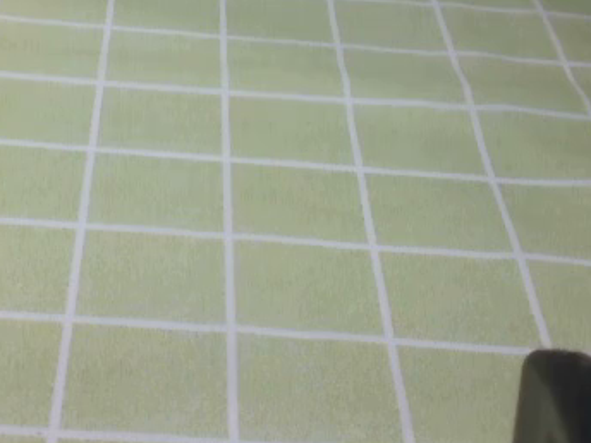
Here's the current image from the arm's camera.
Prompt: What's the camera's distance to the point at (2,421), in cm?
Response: Approximately 29 cm.

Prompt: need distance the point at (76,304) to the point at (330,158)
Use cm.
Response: Just about 12 cm.

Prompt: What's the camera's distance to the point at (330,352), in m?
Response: It's roughly 0.32 m from the lens.

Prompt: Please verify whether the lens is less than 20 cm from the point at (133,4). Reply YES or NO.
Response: NO

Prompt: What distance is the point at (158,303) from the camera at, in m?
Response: It's about 0.33 m away.

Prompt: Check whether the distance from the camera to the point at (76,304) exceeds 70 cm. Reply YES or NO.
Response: NO

